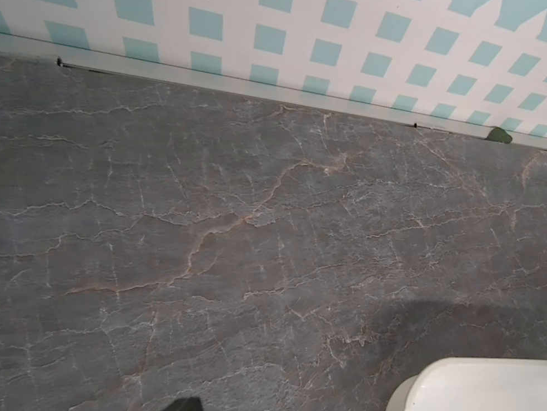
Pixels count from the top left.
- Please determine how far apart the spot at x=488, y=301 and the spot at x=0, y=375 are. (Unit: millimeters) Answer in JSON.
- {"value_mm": 406}
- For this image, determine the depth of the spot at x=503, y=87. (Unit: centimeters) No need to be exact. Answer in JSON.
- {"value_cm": 43}
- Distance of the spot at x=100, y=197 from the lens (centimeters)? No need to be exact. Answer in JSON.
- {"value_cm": 36}
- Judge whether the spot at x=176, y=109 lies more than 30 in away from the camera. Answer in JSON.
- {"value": false}
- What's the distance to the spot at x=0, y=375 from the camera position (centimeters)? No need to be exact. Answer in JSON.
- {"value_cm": 30}
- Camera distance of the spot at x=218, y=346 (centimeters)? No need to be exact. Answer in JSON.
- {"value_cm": 32}
